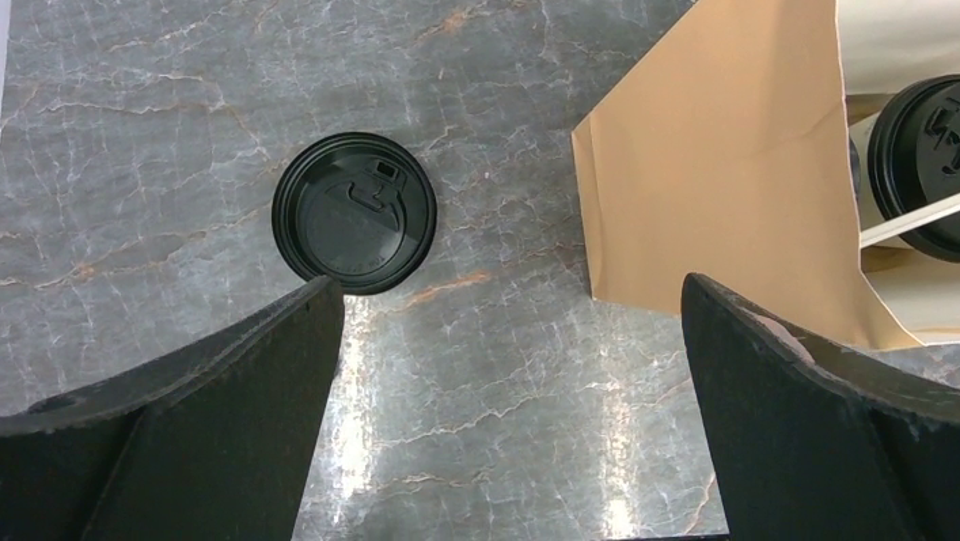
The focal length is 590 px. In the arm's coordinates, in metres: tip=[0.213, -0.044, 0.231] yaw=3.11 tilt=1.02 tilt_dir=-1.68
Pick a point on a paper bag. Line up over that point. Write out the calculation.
Paper bag: at (713, 174)
Spot straight below the gripper: (469, 293)
Gap right in the picture ~ 0.066 m
Gap up in the picture ~ 0.035 m
Picture right, in the arm's axes = (cos(yaw), sin(yaw)) = (cos(3.11), sin(3.11)) = (-1.000, 0.032)
Picture up, in the arm's axes = (-sin(yaw), cos(yaw)) = (-0.032, -1.000)
Move = gap right * picture right + gap up * picture up = 0.066 * (-1.000, 0.032) + 0.035 * (-0.032, -1.000) = (-0.067, -0.033) m
Goal = tip + move = (0.213, -0.044) + (-0.067, -0.033) = (0.146, -0.077) m
Distance to move = sqrt((-0.067)**2 + (-0.033)**2) = 0.075 m
Lined up to begin with (within 0.02 m)? 0.075 >= 0.02, so no
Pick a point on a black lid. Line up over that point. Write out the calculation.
Black lid: at (353, 204)
Spot straight below the gripper: (469, 293)
Gap right in the picture ~ -0.069 m
Gap up in the picture ~ 0.052 m
Picture right, in the arm's axes = (cos(yaw), sin(yaw)) = (cos(3.11), sin(3.11)) = (-1.000, 0.032)
Picture up, in the arm's axes = (-sin(yaw), cos(yaw)) = (-0.032, -1.000)
Move = gap right * picture right + gap up * picture up = -0.069 * (-1.000, 0.032) + 0.052 * (-0.032, -1.000) = (0.067, -0.054) m
Goal = tip + move = (0.213, -0.044) + (0.067, -0.054) = (0.280, -0.098) m
Distance to move = sqrt(0.067**2 + (-0.054)**2) = 0.086 m
Lined up to begin with (within 0.02 m)? 0.086 >= 0.02, so no
